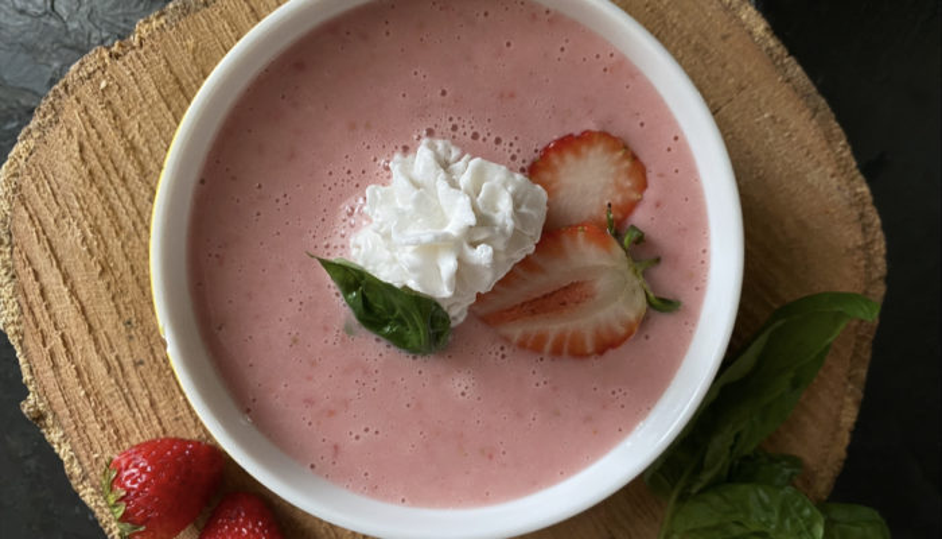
What's the biggest dimension of the strawberry stem located at (x=641, y=264)?
My estimate is 29 millimeters.
The sliced strawberry located at (x=568, y=295) is how far from the camera?
It's about 289 millimeters away.
length the basil sprig located at (x=390, y=309) please
I'd say 37 millimeters.
